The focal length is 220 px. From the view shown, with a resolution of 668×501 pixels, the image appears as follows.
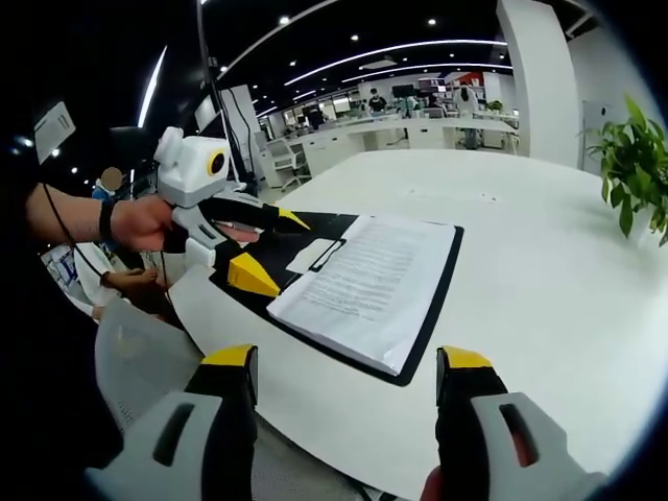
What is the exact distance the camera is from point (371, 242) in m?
0.40

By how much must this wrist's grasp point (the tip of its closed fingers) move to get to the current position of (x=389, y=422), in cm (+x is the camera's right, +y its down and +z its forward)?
(4.2, 10.2, 4.2)

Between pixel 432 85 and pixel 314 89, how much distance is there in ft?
9.86

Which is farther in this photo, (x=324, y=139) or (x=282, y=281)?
(x=324, y=139)

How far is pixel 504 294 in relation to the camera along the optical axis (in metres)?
0.24

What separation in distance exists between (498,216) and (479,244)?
0.417 ft

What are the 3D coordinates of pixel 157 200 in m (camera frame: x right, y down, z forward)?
(-0.200, -0.059, 0.170)

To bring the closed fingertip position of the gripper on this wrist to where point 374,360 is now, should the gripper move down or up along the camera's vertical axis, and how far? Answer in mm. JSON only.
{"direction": "down", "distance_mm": 52}

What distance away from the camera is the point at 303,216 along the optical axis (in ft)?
1.97

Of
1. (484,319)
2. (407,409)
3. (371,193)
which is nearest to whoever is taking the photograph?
(407,409)

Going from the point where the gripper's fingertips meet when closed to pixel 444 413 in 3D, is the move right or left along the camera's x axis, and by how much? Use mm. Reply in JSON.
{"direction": "right", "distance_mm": 32}

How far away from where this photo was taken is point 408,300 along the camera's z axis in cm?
27.5

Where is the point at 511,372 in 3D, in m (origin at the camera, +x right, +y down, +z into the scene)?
(0.184, 0.127, 0.162)

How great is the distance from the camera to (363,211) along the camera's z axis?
537 millimetres

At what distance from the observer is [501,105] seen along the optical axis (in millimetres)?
3227

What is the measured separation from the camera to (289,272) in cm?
40.5

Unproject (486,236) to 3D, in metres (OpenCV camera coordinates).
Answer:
(0.270, -0.036, 0.349)

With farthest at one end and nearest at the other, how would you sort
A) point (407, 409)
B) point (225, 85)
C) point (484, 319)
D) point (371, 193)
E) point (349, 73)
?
point (349, 73) > point (225, 85) > point (371, 193) > point (484, 319) > point (407, 409)

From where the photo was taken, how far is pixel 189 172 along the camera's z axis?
0.517 feet

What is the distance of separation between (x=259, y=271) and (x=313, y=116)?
5.33m

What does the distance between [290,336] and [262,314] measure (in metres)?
0.08

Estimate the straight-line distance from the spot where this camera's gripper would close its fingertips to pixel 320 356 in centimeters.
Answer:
14.3

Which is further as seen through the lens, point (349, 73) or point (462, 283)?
point (349, 73)

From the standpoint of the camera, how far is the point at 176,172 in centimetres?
15.5

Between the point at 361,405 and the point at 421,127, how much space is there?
2477mm

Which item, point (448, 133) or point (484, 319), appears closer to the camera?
point (484, 319)

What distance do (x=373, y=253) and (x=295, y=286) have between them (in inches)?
5.61
